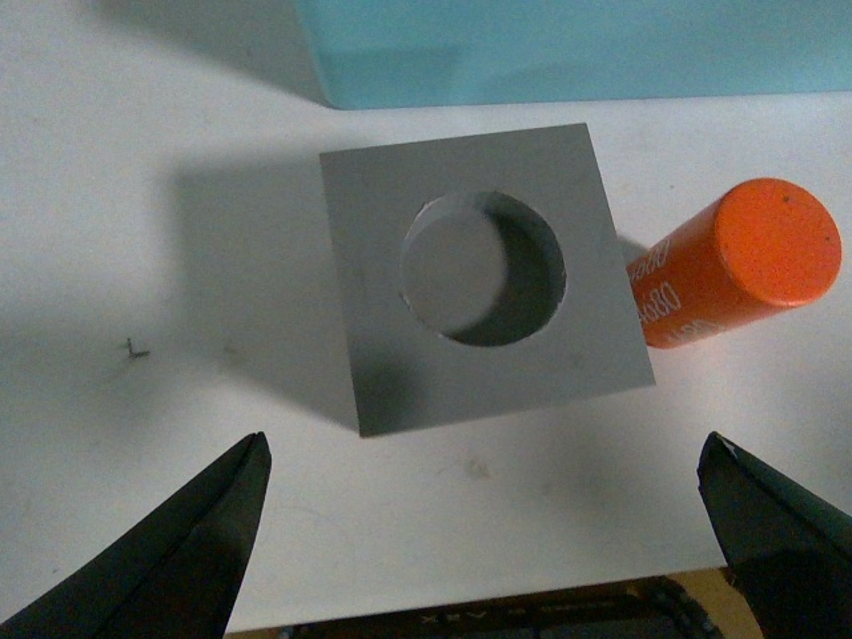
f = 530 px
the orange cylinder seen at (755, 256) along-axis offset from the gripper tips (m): 0.07
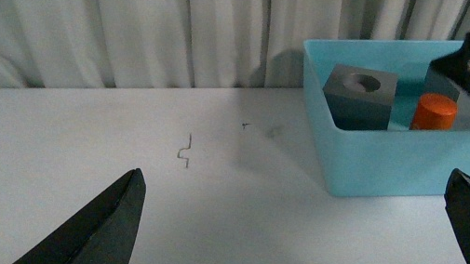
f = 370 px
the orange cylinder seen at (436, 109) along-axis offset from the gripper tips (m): 0.30
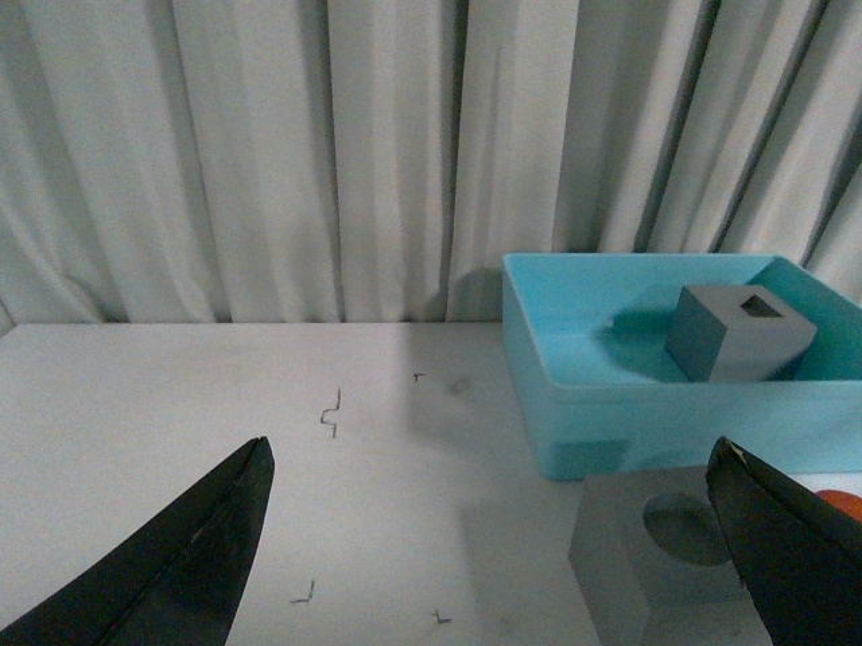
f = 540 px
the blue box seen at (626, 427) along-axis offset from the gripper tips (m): 0.23
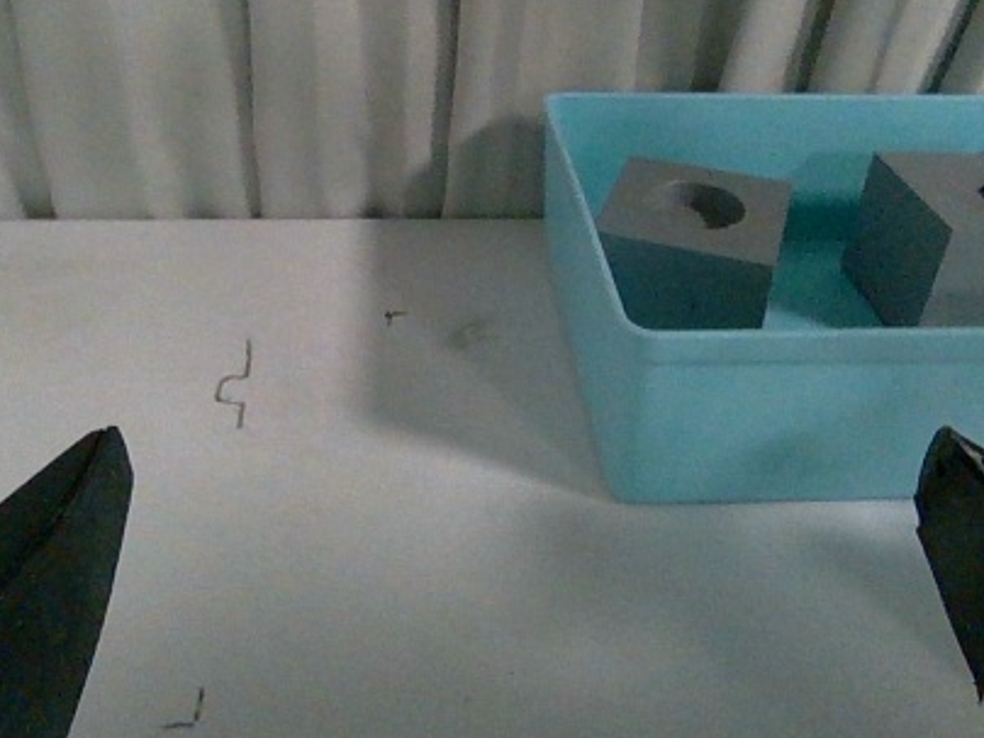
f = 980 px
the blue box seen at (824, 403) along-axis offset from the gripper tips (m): 0.23
